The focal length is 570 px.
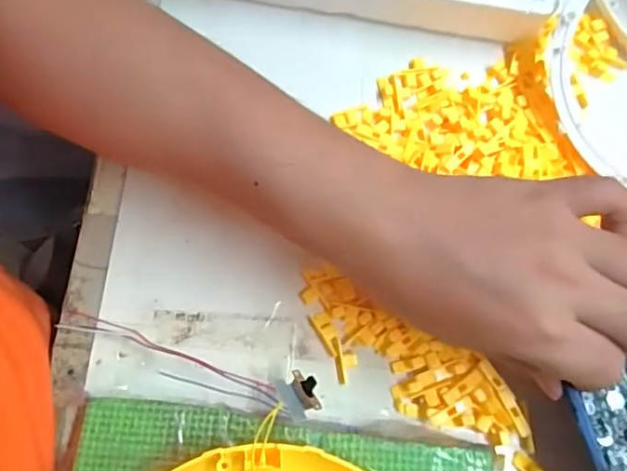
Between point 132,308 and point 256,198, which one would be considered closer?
point 256,198

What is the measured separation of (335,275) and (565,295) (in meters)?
0.131

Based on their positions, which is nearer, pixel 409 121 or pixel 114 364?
pixel 114 364

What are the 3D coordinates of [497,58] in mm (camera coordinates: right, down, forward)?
(122, -120, 379)

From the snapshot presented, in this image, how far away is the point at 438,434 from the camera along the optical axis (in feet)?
1.087

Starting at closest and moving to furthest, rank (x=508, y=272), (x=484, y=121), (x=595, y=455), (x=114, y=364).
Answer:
1. (x=508, y=272)
2. (x=595, y=455)
3. (x=114, y=364)
4. (x=484, y=121)

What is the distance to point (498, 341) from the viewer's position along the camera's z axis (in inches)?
10.10

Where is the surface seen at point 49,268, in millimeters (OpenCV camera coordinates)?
(-191, 23, 403)

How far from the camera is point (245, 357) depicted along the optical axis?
335 mm

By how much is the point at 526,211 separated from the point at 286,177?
0.108 m

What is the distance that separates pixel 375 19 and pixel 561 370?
0.244 meters

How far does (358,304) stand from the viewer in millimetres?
340

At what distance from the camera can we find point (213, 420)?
315mm

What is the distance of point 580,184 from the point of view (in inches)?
10.46

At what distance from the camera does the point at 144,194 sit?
0.355 m

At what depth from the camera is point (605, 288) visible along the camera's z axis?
251 millimetres

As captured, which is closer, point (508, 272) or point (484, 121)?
point (508, 272)

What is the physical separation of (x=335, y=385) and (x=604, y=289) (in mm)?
151

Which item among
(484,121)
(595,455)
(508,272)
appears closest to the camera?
(508,272)

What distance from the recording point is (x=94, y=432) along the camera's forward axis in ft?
1.011

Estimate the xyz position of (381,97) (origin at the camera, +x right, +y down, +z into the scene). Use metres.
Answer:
(0.045, -0.093, 0.374)

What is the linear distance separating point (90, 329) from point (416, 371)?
0.188m

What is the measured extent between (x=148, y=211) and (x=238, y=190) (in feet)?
0.361
